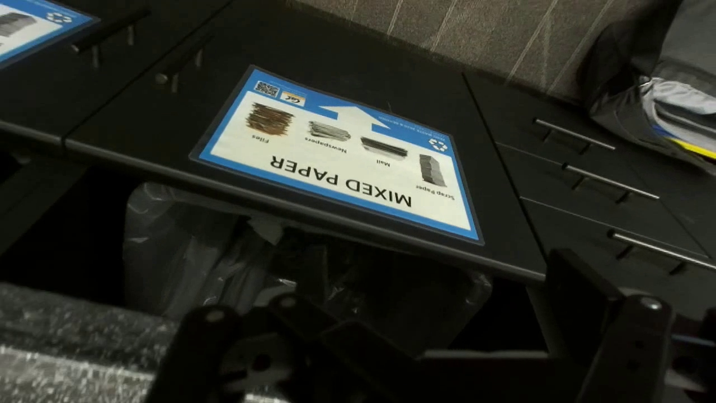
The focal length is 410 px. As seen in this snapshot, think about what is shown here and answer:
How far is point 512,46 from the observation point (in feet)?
3.031

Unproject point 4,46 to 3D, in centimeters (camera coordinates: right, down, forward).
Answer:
(-33.8, -15.0, 39.0)

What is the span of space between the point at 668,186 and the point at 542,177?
0.324 metres

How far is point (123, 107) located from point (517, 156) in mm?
509

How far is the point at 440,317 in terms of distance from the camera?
50.0 centimetres

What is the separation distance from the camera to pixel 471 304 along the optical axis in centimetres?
46.2

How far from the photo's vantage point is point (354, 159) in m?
0.449

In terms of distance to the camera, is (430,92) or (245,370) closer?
(245,370)

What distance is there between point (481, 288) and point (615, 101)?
0.594 m

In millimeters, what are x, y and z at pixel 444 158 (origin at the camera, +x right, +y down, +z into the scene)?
(109, -59, 525)

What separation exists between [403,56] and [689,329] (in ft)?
2.482

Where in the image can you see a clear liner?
(167, 245)

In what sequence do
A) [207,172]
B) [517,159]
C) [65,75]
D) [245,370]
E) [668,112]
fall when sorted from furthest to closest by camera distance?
[668,112] > [517,159] > [65,75] > [207,172] > [245,370]

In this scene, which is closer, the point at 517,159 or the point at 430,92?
the point at 517,159

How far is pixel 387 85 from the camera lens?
2.137ft

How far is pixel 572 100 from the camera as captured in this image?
39.19 inches

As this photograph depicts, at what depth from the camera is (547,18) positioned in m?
0.884

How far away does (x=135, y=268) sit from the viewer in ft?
1.464
